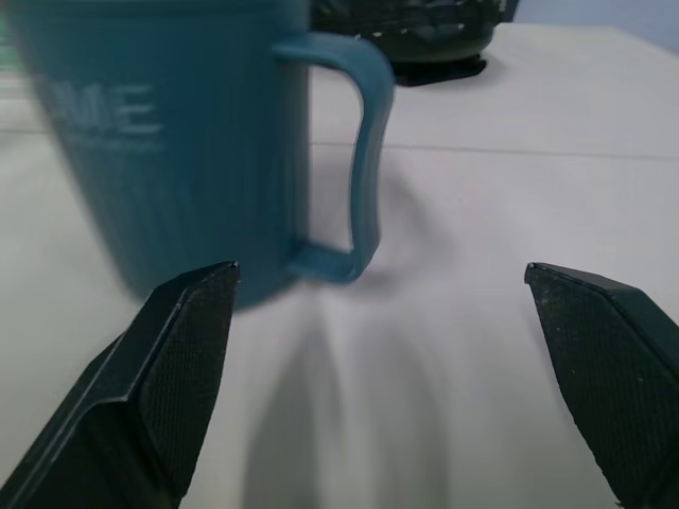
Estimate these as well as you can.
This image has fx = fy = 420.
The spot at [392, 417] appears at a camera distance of 11.9 cm.
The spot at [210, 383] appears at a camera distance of 7.9 cm.
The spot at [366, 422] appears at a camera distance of 11.8 cm.
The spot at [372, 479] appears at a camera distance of 10.6 cm.
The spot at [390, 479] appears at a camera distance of 10.6 cm.
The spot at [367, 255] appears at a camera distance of 14.2 cm.
